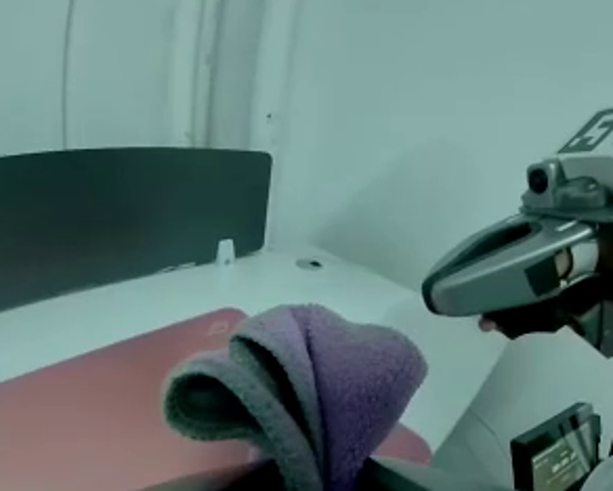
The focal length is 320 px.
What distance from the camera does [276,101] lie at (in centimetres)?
73.9

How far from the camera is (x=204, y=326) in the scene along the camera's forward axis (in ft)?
1.55

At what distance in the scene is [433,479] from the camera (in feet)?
0.21

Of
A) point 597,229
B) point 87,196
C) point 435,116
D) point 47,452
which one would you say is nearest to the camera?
point 597,229

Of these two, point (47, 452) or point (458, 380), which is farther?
point (458, 380)

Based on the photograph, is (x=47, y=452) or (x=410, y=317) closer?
(x=47, y=452)

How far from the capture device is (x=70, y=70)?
1.642 feet

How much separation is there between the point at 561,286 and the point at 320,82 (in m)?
0.84

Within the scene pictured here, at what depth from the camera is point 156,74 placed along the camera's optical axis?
2.029 ft

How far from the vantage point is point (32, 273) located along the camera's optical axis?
1.469ft

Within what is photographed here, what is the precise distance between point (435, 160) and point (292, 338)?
68.6 centimetres

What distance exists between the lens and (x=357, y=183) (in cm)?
81.9

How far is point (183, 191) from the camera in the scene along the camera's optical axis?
0.61m

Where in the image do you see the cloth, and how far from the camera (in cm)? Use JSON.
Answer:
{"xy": [320, 391], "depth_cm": 8.9}

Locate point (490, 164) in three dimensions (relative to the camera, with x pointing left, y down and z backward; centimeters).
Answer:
(-37.2, -17.8, -60.6)

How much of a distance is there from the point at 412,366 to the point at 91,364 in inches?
16.58

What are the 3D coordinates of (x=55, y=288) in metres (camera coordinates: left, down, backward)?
(0.450, 0.058, -0.484)

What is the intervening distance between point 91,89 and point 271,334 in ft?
2.25
